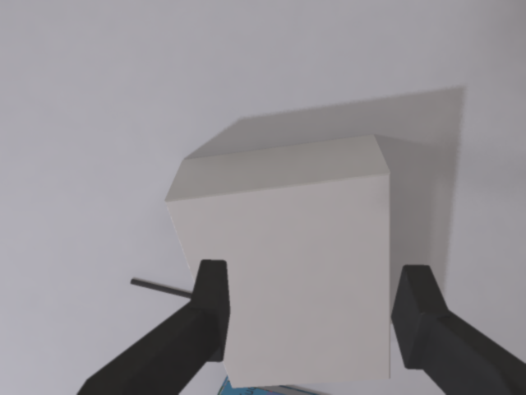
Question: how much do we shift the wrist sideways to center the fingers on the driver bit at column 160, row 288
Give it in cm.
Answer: Maybe 10.4 cm to the left.

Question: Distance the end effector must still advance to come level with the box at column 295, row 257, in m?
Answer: Approx. 0.089 m.

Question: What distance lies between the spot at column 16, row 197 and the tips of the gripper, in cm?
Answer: Around 24.6 cm, I'd say.

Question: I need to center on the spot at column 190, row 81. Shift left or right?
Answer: Left, that's it.

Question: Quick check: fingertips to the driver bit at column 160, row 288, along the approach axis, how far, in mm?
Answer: 135 mm ahead.

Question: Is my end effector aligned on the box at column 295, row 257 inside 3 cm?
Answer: No

